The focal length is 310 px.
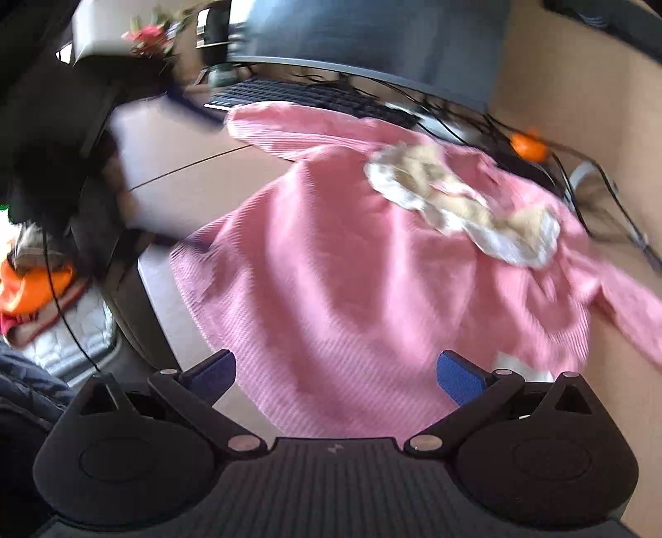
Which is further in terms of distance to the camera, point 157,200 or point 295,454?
point 157,200

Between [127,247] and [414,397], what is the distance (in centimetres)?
15.5

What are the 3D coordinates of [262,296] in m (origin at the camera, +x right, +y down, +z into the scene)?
(-0.045, 0.009, 0.185)

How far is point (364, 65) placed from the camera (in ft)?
1.441

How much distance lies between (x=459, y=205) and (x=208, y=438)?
0.259 metres

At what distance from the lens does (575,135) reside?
1.128 ft

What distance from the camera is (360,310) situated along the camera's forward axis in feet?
0.588

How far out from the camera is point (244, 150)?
15.74 inches

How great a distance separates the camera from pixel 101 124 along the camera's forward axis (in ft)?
0.346

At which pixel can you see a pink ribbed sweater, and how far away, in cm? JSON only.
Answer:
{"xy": [352, 269], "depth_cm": 19.9}

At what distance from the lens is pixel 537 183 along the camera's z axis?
38.9 centimetres

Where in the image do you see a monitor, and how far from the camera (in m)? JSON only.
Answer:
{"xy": [372, 37], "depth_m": 0.398}

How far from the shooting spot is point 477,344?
176 millimetres

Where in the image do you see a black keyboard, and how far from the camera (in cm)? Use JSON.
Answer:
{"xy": [298, 97], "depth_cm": 48.0}

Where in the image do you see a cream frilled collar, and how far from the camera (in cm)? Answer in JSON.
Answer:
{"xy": [463, 211], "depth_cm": 25.0}

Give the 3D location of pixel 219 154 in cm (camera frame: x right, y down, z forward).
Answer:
(-16.9, -18.1, 39.5)

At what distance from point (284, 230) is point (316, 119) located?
0.229 meters

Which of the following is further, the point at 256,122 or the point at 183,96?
the point at 256,122

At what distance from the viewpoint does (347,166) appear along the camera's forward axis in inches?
11.25

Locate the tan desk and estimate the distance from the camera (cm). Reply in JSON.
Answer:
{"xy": [198, 162], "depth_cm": 38.2}

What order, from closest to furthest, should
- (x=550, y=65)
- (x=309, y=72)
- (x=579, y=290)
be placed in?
(x=579, y=290), (x=550, y=65), (x=309, y=72)

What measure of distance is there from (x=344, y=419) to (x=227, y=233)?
15.2cm

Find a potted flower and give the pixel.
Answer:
(149, 37)
